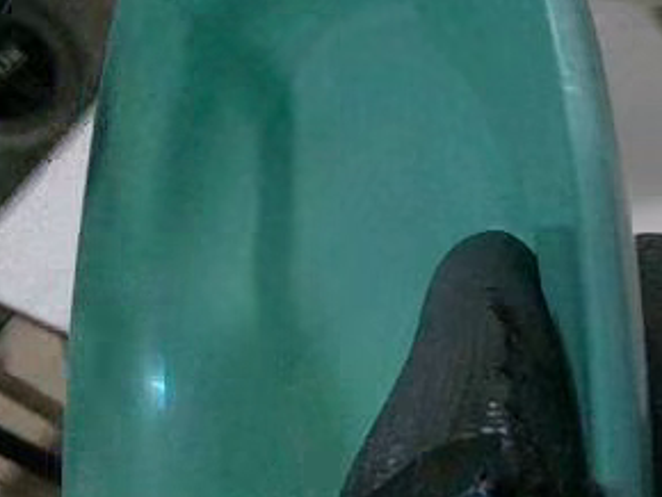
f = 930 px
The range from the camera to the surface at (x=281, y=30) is 18 cm.
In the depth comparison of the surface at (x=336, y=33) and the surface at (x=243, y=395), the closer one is the surface at (x=336, y=33).
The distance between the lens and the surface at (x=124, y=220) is 23 cm.
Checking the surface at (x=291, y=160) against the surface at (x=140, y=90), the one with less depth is the surface at (x=291, y=160).
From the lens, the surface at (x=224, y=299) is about 21 cm away.
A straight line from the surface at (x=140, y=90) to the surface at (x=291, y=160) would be 5 cm long.
